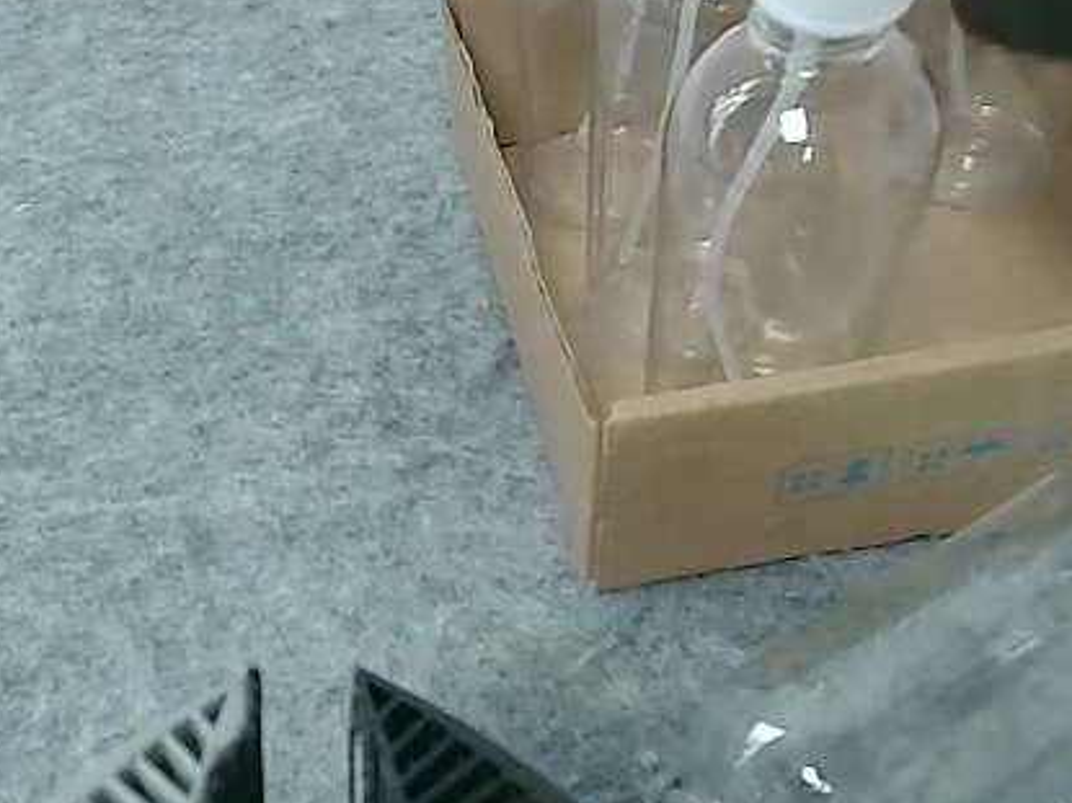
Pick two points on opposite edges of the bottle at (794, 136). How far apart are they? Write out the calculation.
True span ≈ 4.5 cm
Opposite edges: (671, 126), (936, 148)
Span in pixels = √((936 − 671)² + (148 − 126)²) = 266 px
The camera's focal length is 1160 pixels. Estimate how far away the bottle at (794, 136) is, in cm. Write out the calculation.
Depth = focal length × true span / span in pixels = 1160 × 4.5 / 266 = 19.6 cm
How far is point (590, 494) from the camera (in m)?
0.218
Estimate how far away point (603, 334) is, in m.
0.277
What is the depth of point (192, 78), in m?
0.363
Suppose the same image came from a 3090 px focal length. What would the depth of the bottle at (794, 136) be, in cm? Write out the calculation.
Depth = focal length × true span / span in pixels = 3090 × 4.5 / 266 = 52.3 cm
